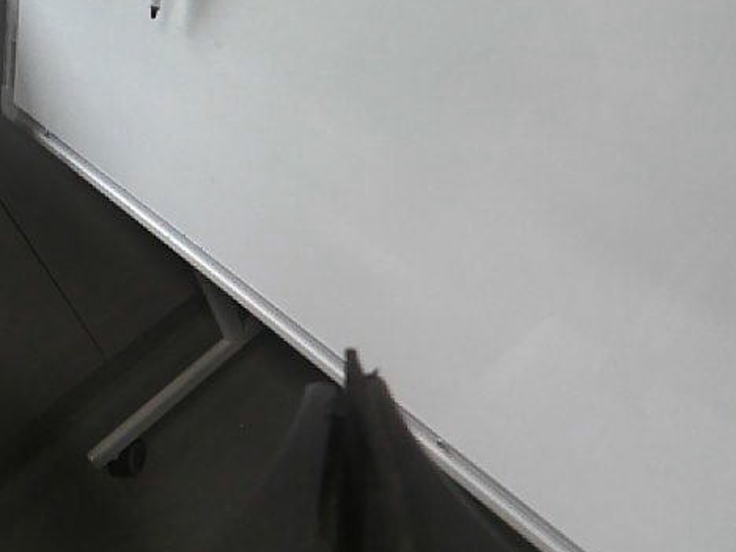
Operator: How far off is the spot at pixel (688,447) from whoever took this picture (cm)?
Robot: 37.8 cm, roughly.
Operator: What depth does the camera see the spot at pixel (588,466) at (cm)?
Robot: The camera is 41.8 cm from the spot at pixel (588,466).
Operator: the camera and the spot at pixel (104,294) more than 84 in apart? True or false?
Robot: false
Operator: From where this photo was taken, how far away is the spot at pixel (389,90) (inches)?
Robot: The depth is 17.6 in.
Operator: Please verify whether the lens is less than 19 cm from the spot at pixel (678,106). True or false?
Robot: false
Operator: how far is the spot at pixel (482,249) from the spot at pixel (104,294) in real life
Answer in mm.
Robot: They're about 904 mm apart.
